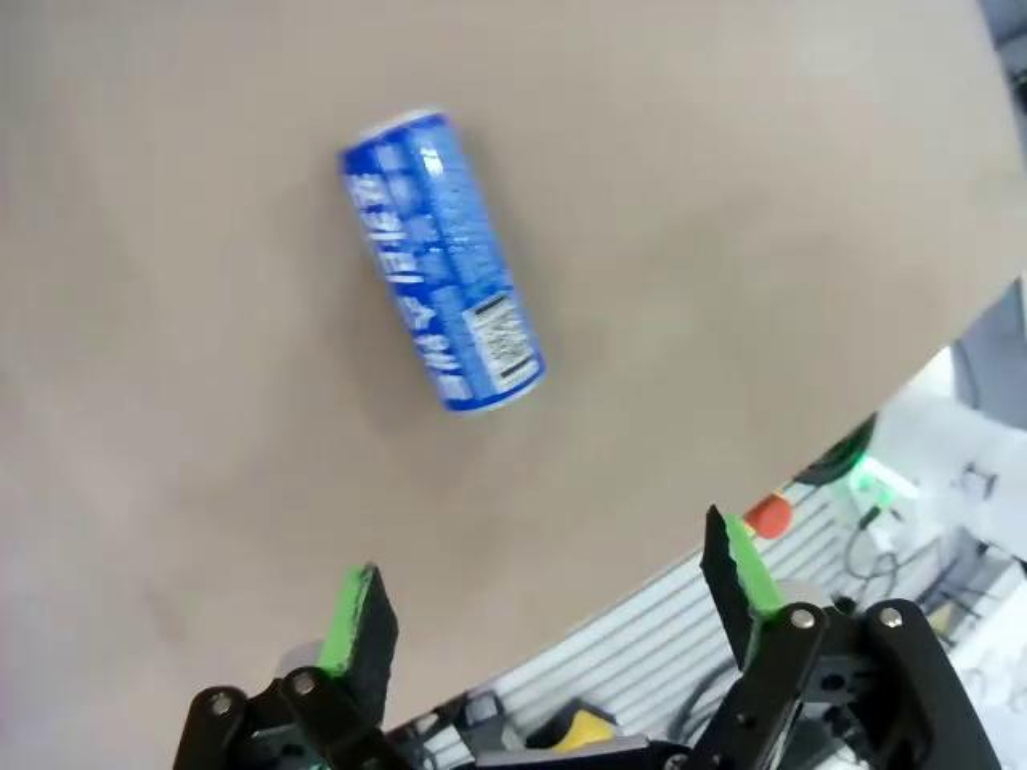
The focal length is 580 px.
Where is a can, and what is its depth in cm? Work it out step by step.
Pixel: (443, 262)
Edge pixels: (387, 124), (499, 404)
Size in pixels = √((499 − 387)² + (404 − 124)²) = 302 px
Actual size ≈ 12.9 cm
Distance = focal length × actual size ÷ size in pixels = 580 × 12.9 ÷ 302 = 24.8 cm
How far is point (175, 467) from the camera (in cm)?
27.4
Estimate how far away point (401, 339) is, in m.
0.289
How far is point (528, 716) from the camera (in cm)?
56.2
